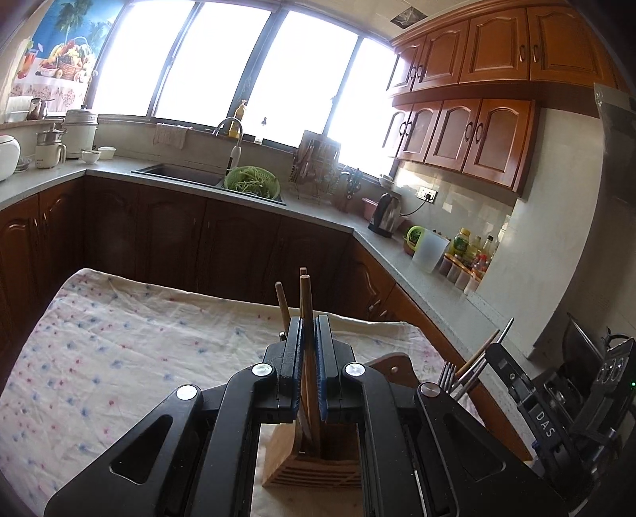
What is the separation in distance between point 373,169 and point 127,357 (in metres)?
1.961

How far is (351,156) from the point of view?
1.755 m

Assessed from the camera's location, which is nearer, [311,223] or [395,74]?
[311,223]

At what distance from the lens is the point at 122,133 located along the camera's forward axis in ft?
3.837

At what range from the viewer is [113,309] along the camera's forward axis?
0.313 metres

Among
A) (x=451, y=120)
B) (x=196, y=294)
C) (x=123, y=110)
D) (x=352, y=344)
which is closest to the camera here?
(x=196, y=294)

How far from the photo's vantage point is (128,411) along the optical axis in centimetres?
19.1

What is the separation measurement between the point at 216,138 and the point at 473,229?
5.251 ft

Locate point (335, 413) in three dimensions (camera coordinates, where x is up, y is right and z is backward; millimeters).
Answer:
(-49, 9, -67)

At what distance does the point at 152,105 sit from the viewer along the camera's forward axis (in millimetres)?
1271

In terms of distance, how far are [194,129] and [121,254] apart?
898 millimetres

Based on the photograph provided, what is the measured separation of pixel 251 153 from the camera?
4.733 feet

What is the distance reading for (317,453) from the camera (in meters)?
0.142

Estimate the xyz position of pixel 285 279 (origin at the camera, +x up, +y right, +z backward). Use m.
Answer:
(-0.094, -0.105, -1.258)

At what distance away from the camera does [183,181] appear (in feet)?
3.289

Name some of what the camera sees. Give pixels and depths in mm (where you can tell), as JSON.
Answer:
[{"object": "white jug", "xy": [429, 251], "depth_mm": 935}, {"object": "flowered cloth", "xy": [119, 338], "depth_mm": 276}, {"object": "wooden utensil holder", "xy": [318, 465], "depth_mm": 139}, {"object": "kettle", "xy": [384, 215], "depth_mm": 1270}, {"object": "green colander", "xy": [251, 182], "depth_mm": 1272}, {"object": "sink", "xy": [179, 173]}]

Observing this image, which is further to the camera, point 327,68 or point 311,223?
point 327,68

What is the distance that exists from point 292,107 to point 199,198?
1052mm
